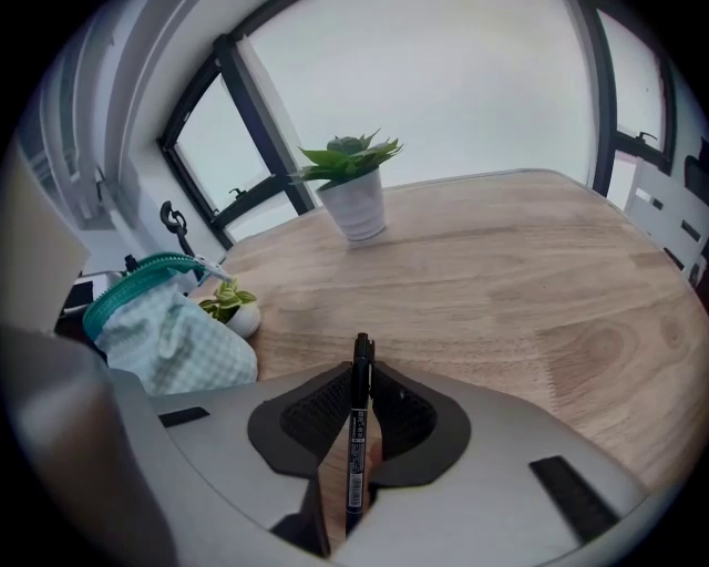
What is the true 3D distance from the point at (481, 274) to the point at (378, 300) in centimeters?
11.2
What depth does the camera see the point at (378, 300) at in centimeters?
17.7
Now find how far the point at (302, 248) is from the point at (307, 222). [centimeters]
18.2
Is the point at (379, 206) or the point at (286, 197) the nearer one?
point at (379, 206)
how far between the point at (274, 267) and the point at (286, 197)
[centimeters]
73.0
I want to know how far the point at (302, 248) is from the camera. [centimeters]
34.5
